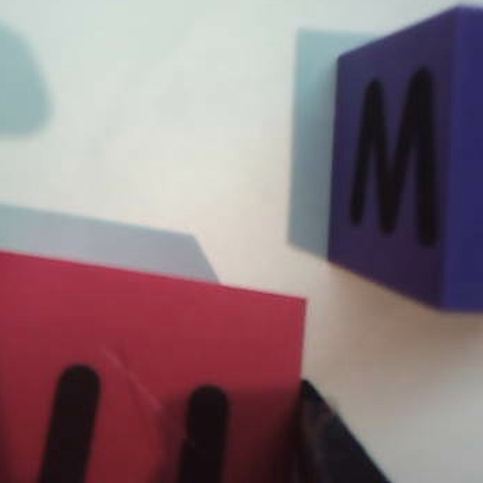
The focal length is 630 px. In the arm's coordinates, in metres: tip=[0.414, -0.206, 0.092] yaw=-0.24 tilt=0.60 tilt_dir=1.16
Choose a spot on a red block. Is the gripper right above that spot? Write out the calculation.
Red block: pixel (162, 337)
Spot straight below the gripper: (122, 400)
Error right in the image ≈ 0.006 m
Error up in the image ≈ 0.010 m
Image right, in the arm's axes = (cos(yaw), sin(yaw)) = (cos(-0.24), sin(-0.24)) = (0.971, -0.238)
Image up, in the arm's axes = (-sin(yaw), cos(yaw)) = (0.238, 0.971)
Move = error right × image right + error up × image up = 0.006 × (0.971, -0.238) + 0.010 × (0.238, 0.971) = (0.008, 0.008) m
New position = tip + move = (0.414, -0.206) + (0.008, 0.008) = (0.422, -0.198) m
Distance to move = √(0.008² + 0.008²) = 0.011 m
Lined up (within 0.02 m)? 0.011 < 0.02, so yes
